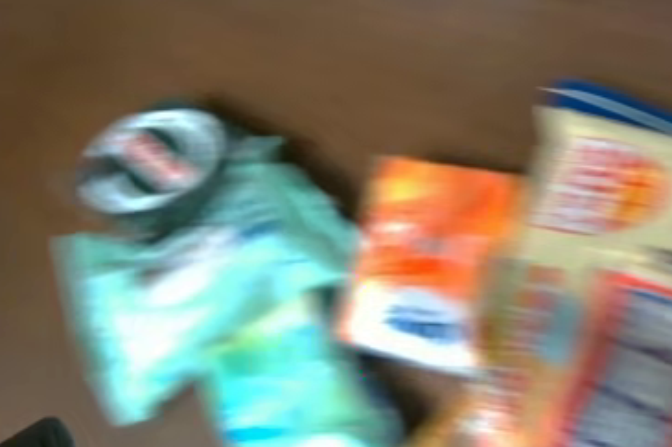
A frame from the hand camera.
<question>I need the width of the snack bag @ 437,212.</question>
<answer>Close to 4.4 cm.</answer>
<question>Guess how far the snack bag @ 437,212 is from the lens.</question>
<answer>About 21.6 cm from the camera.</answer>
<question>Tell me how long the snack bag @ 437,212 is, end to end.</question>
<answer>7.2 cm.</answer>
